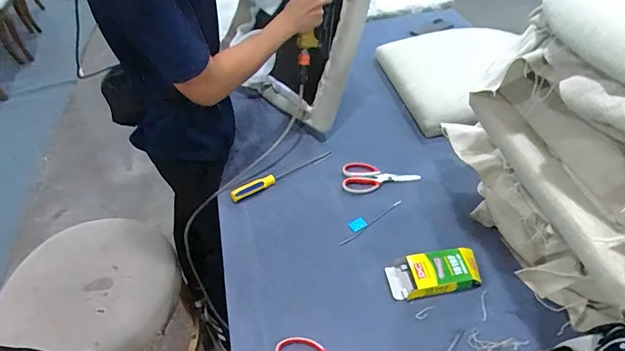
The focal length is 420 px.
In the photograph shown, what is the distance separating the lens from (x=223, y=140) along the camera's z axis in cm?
107.0

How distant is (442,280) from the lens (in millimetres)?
804

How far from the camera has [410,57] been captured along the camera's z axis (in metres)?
1.320

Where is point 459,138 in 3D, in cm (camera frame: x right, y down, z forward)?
(32.0, -8.1, 92.1)

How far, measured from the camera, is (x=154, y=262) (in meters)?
1.175

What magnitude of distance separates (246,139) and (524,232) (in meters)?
0.721

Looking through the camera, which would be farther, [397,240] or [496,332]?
[397,240]

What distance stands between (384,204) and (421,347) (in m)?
0.340

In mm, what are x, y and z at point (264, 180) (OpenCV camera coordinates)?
(-119, 12, 1049)

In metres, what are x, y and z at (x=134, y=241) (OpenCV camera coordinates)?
(-0.508, 0.190, 1.203)

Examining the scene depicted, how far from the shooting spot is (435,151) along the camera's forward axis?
1101 mm

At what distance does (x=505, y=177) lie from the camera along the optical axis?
2.726ft

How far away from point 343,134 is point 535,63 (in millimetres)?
591

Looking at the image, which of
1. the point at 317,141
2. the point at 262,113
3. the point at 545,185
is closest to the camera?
the point at 545,185

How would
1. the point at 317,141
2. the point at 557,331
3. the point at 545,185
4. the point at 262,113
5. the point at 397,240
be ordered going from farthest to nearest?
1. the point at 262,113
2. the point at 317,141
3. the point at 397,240
4. the point at 557,331
5. the point at 545,185

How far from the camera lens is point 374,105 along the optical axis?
124.1cm

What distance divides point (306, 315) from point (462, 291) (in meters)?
0.308

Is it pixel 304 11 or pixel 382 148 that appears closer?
pixel 304 11

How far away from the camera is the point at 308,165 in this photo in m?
1.098

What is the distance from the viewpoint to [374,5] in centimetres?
175.7

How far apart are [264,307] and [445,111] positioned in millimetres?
677

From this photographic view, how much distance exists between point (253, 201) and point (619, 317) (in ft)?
2.468

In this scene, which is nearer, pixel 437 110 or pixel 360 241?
pixel 360 241
